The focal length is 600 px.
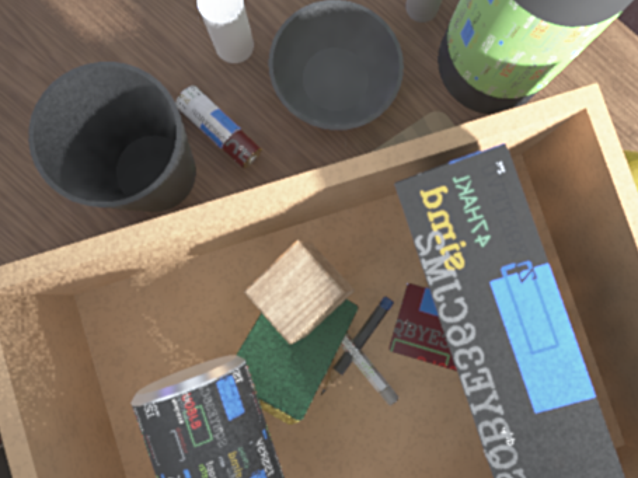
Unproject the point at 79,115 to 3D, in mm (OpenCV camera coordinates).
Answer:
(-154, -80, 401)

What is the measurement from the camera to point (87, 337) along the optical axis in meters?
0.45

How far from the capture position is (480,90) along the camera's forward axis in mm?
435

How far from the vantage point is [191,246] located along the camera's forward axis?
402 mm

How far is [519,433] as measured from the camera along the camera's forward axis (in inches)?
11.17

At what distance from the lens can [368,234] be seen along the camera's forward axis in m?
0.46

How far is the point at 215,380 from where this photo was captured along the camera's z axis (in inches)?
12.88

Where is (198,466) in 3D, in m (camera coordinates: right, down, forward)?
(-0.062, 0.118, 0.320)

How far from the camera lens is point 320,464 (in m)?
0.44

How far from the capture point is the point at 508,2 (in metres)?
0.33

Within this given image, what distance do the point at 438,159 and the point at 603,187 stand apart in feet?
0.34

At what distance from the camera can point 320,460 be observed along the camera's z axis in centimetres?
44.3

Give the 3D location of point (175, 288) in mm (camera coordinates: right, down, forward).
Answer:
(-106, 36, 457)
